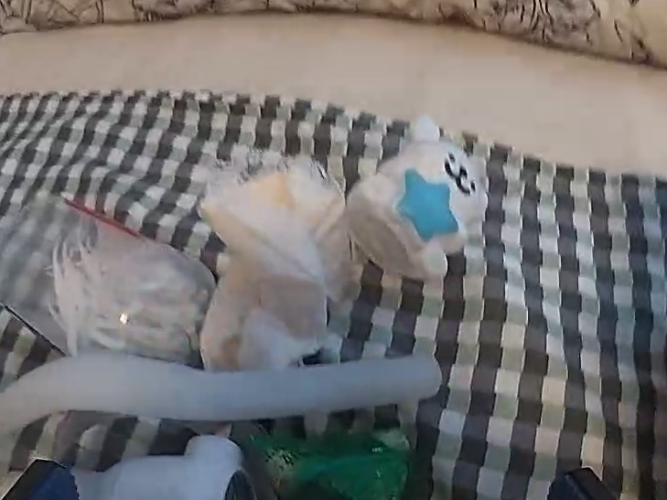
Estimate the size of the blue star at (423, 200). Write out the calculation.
True span ≈ 2.8 cm
Edges: (415, 170), (433, 238)
Apparent span = √((433 − 415)² + (238 − 170)²) = 70 px
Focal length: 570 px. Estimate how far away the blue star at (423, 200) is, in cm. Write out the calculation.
Distance = focal length × true span / apparent span = 570 × 2.8 / 70 = 22.8 cm
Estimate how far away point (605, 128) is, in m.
0.299
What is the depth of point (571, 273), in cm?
24.2
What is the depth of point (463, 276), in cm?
23.8
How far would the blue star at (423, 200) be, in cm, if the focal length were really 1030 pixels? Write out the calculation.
Distance = focal length × true span / apparent span = 1030 × 2.8 / 70 = 41.2 cm
